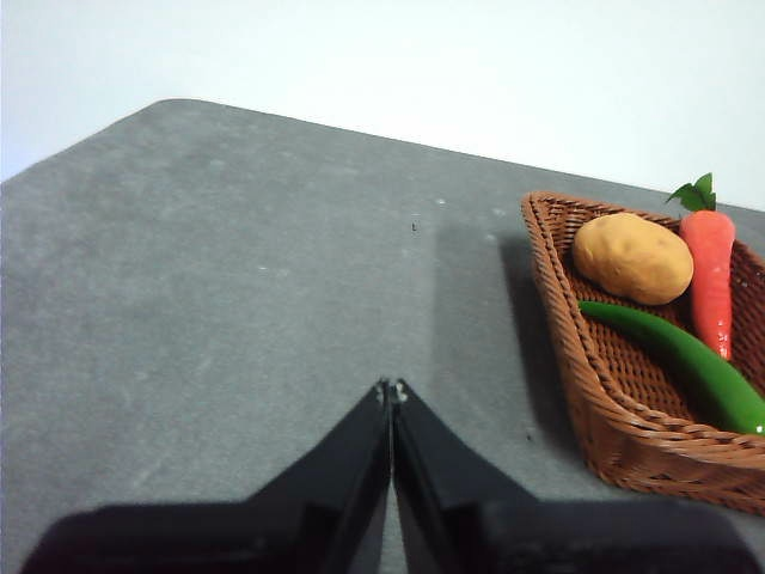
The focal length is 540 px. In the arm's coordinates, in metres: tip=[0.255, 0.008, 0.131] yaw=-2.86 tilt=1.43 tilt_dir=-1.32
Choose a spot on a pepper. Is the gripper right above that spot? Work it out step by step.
Pepper: pixel (680, 361)
Where the gripper would land: below the image
Gap right in the image ≈ 0.201 m
Gap up in the image ≈ 0.174 m
Image right, in the arm's axes = (cos(yaw), sin(yaw)) = (cos(-2.86), sin(-2.86)) = (-0.961, -0.278)
Image up, in the arm's axes = (-sin(yaw), cos(yaw)) = (0.278, -0.961)
Move = gap right × image right + gap up × image up = 0.201 × (-0.961, -0.278) + 0.174 × (0.278, -0.961) = (-0.145, -0.223) m
Target = tip + move = (0.255, 0.008) + (-0.145, -0.223) = (0.110, -0.215) m
Distance to move = √((-0.145)² + (-0.223)²) = 0.266 m
Lined up (within 0.02 m)? 0.266 ≥ 0.02, so no
